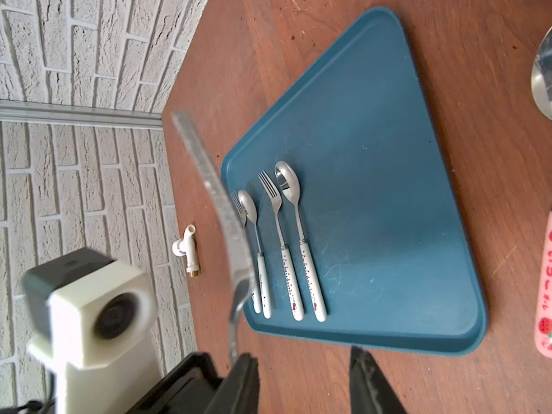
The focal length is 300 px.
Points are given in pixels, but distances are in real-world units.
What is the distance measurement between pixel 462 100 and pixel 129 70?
2.556 ft

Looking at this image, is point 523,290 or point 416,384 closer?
point 523,290

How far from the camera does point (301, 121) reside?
34.8 cm

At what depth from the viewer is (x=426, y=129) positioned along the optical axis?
220mm

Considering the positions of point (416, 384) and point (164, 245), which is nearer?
point (416, 384)

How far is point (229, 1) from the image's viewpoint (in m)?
0.485

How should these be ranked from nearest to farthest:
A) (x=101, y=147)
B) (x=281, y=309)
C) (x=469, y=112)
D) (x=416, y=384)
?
(x=469, y=112)
(x=416, y=384)
(x=281, y=309)
(x=101, y=147)

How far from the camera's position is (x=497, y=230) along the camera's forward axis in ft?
0.614

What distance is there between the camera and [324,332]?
0.346 metres

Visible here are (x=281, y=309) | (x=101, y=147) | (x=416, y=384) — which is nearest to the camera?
(x=416, y=384)

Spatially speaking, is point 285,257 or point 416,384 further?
point 285,257

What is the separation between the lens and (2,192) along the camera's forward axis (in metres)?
0.781

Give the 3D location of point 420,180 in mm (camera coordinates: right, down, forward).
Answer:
(114, -20, 226)

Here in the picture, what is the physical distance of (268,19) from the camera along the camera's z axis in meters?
0.397

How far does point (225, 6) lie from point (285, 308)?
447mm

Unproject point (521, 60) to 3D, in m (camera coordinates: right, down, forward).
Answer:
(0.149, -0.083, 0.167)

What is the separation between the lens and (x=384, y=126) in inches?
9.87

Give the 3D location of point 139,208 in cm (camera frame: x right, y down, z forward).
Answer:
(-38.9, 0.2, 93.4)

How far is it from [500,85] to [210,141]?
49.2 cm

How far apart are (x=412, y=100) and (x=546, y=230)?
12.4 cm

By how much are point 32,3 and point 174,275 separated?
646 millimetres

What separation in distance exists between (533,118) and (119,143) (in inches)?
39.41

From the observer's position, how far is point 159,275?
91.5 cm
